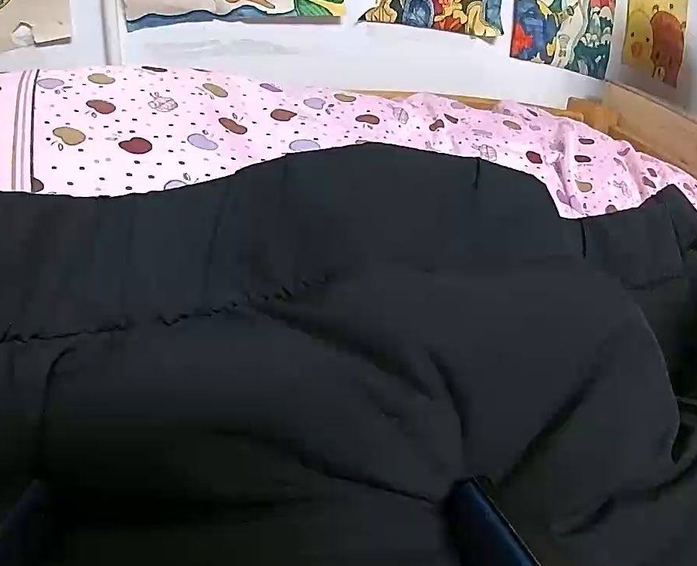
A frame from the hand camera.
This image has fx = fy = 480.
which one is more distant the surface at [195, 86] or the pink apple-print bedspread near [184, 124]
surface at [195, 86]
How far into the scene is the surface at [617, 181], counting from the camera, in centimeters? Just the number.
37.2
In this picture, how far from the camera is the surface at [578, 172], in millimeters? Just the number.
371
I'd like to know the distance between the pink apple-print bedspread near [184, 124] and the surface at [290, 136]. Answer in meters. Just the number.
0.068
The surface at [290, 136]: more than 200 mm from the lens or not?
Yes
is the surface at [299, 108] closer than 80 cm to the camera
Yes
